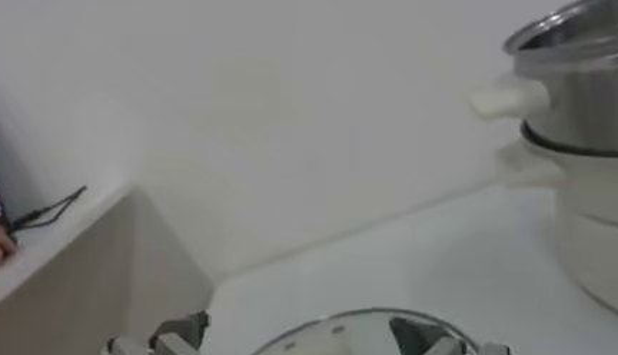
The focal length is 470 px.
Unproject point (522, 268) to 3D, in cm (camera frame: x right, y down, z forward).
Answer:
(21.2, 9.1, 47.3)

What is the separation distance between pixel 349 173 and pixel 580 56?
1.326ft

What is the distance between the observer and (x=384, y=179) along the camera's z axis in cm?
68.2

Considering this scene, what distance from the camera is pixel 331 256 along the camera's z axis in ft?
2.15

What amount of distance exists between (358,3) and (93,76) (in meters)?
0.37

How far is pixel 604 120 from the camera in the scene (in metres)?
0.30

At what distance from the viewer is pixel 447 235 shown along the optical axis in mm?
590

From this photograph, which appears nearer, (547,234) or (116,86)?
(547,234)

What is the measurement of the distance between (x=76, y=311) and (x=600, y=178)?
2.474ft

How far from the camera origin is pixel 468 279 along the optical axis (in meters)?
0.49

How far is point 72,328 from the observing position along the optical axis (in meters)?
0.76

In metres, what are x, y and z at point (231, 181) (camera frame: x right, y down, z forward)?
(-0.115, 0.006, 0.689)

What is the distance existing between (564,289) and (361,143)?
325 millimetres

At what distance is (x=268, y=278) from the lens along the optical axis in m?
0.67

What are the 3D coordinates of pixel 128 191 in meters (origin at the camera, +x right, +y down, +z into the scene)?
(-0.265, 0.020, 0.673)

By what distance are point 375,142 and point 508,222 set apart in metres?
0.20

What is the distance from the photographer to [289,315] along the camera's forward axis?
0.55m

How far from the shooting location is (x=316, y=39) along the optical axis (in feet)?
2.07

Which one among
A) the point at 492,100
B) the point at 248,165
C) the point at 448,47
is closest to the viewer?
the point at 492,100

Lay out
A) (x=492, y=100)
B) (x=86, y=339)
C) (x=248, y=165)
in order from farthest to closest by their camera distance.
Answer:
(x=86, y=339) → (x=248, y=165) → (x=492, y=100)

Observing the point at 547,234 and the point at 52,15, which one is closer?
the point at 547,234

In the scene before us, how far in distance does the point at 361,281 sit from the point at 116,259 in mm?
402

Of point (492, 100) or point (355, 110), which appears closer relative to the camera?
point (492, 100)
